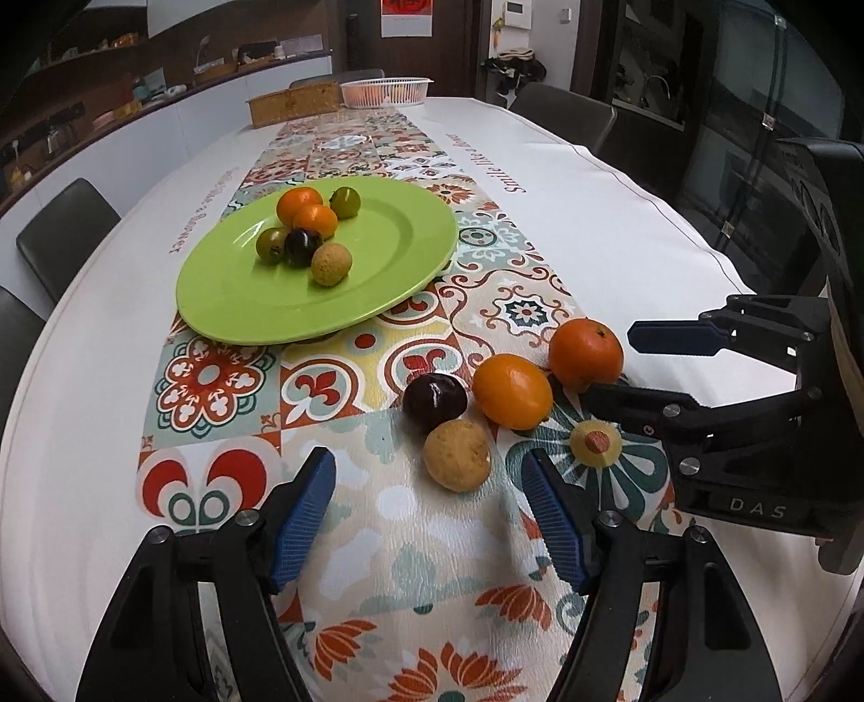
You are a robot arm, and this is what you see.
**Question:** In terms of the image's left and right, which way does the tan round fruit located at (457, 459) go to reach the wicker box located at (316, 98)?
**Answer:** left

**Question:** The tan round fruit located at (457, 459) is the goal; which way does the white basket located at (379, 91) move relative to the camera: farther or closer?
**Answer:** closer

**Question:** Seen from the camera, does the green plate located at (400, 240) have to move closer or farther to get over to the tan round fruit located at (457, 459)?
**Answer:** closer

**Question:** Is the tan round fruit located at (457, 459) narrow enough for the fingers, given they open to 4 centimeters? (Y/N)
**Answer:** Y

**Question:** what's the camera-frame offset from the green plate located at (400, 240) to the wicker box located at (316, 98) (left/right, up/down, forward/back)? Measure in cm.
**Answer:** left by 28.3 centimeters, up by 63.5 centimeters and forward by 41.0 centimeters

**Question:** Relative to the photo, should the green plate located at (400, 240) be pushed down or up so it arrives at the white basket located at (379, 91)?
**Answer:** up

